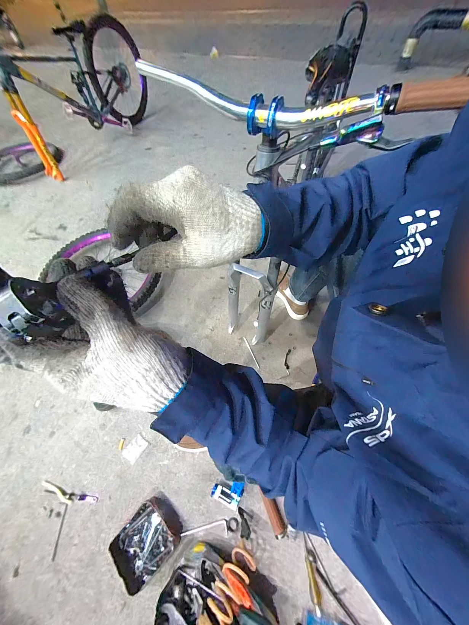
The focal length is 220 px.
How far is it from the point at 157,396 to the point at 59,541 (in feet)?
3.023

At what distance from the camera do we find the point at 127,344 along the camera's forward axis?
0.175 m

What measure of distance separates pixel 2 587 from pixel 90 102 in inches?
105.27

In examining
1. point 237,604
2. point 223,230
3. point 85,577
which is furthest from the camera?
point 85,577

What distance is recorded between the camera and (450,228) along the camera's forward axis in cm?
20.5

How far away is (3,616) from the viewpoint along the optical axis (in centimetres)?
58.4

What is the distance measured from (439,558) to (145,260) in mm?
292

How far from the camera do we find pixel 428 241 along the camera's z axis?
0.719 feet

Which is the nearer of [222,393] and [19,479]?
[222,393]

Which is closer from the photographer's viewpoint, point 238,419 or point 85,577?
point 238,419

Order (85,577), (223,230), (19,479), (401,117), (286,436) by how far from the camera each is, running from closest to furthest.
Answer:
(223,230)
(286,436)
(401,117)
(85,577)
(19,479)

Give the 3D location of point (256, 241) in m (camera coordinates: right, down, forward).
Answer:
(0.022, -0.074, 0.229)

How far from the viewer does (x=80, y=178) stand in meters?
1.656

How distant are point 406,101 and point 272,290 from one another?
45.5 centimetres

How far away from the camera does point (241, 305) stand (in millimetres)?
1076

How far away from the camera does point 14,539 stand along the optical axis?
2.179ft

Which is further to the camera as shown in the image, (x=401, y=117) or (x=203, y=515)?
(x=203, y=515)

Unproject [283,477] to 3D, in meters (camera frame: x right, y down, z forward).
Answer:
(0.057, 0.191, 0.254)

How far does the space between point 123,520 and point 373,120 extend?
1128mm

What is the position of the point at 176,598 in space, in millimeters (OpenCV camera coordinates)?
(-156, 773, 591)

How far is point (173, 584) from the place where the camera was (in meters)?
0.605

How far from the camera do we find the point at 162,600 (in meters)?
0.590

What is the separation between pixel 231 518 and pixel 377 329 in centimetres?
79.0
